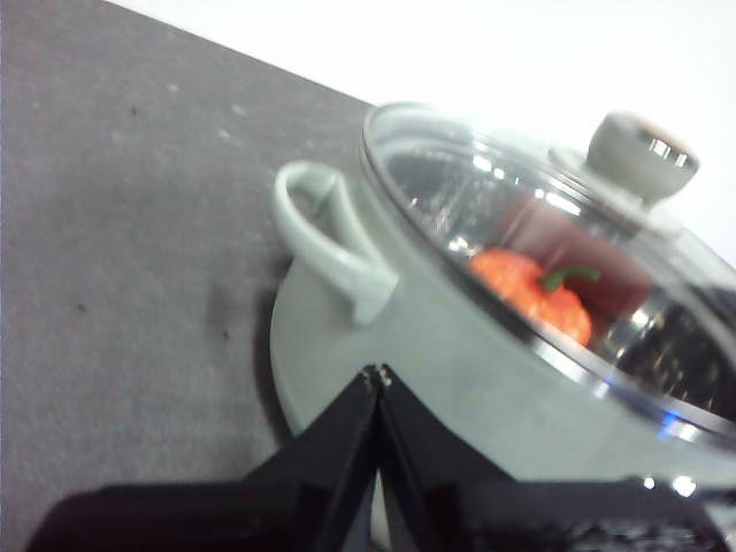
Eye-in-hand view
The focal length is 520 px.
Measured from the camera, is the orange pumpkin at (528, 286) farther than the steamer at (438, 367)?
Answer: yes
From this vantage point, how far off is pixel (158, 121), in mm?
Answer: It's about 454 millimetres away.
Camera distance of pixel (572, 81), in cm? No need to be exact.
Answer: The depth is 82 centimetres.
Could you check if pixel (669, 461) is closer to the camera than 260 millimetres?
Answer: yes
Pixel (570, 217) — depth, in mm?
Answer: Looks like 348 millimetres.
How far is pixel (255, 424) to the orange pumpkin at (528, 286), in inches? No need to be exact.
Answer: Around 6 inches, point to point.
